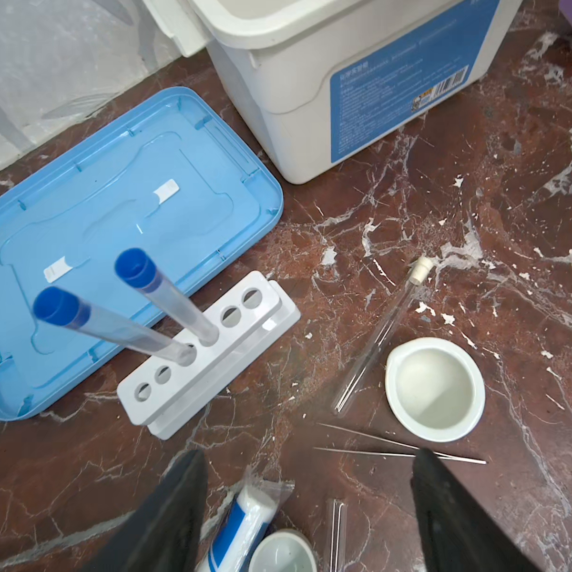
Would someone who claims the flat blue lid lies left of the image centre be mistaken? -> No
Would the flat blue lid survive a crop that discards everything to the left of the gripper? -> No
